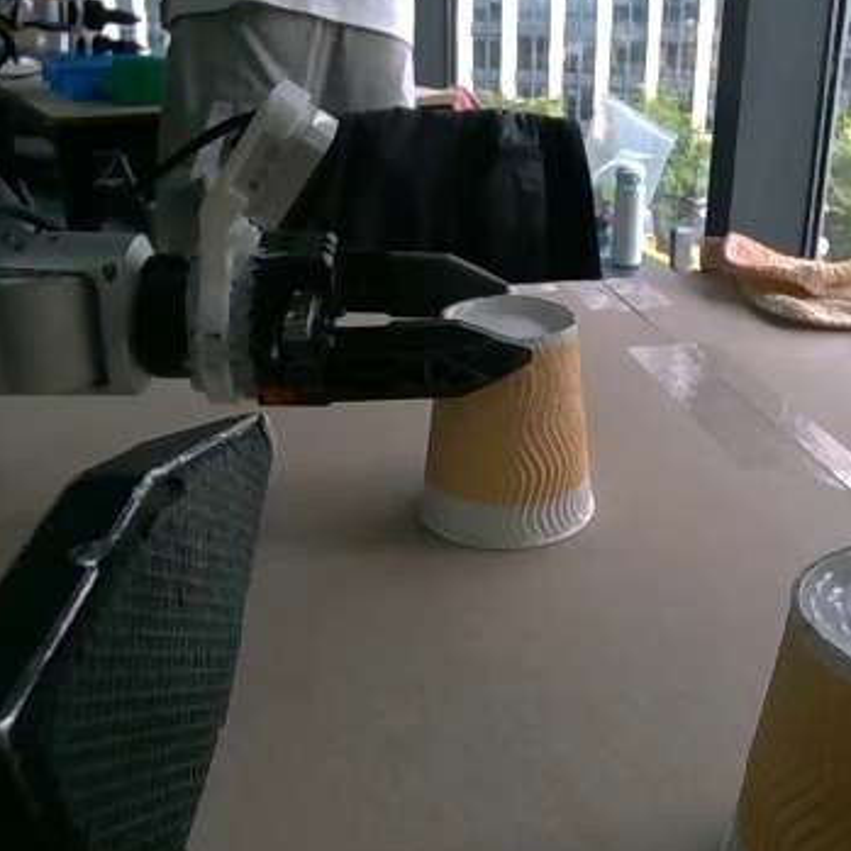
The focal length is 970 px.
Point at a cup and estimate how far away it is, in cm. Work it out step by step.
Position in the image: (505, 481)
Edges: (507, 296), (507, 547)
Apparent size = 547 − 296 = 251 px
Physical size ≈ 9.9 cm
Depth = focal length × physical size / apparent size = 970 × 9.9 / 251 = 38.3 cm
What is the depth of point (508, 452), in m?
0.363
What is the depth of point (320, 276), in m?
0.336
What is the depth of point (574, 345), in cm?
37.6
